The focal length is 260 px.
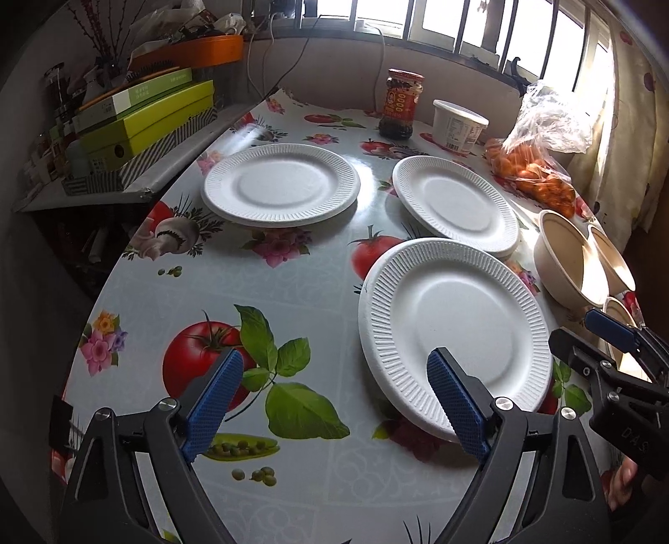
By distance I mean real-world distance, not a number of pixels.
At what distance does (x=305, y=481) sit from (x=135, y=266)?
223 millimetres

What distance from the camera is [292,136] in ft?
1.250

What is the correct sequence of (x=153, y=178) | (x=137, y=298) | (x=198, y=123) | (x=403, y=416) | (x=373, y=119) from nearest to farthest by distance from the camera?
(x=403, y=416)
(x=137, y=298)
(x=153, y=178)
(x=198, y=123)
(x=373, y=119)

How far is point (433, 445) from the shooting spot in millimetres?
126

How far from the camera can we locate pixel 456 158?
1.328 ft

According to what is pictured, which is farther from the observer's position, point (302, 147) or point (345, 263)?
point (302, 147)

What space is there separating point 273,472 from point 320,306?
11.7 centimetres

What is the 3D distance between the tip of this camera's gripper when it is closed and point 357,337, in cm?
4.4

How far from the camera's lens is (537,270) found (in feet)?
0.695

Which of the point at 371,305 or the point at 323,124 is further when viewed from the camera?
the point at 323,124

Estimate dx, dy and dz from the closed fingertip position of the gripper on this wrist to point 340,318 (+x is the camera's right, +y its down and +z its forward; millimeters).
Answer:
(6, -8, 49)

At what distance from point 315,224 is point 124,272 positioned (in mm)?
191

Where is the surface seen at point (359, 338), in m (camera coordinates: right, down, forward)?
(0.018, 0.039, 0.171)

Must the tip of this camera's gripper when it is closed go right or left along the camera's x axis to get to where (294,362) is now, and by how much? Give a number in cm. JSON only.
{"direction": "left", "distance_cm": 2.4}

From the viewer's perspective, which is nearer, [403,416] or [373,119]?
[403,416]

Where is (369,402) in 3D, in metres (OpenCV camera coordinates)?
(0.022, 0.075, 0.144)

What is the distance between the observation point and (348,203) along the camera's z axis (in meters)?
0.243

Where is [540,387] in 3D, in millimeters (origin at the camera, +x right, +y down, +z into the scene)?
(159, 82, 136)

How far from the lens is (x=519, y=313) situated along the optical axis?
0.187 metres

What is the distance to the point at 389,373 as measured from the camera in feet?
0.470

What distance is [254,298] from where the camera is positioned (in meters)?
0.184

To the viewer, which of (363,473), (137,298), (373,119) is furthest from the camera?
(373,119)

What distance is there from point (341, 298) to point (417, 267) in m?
0.070

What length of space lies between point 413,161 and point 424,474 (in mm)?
331

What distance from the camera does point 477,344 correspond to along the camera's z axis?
0.561 ft

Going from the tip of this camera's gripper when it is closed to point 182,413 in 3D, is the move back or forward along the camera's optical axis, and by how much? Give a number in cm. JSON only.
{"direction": "back", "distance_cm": 6.7}

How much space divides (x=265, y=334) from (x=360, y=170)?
0.808ft
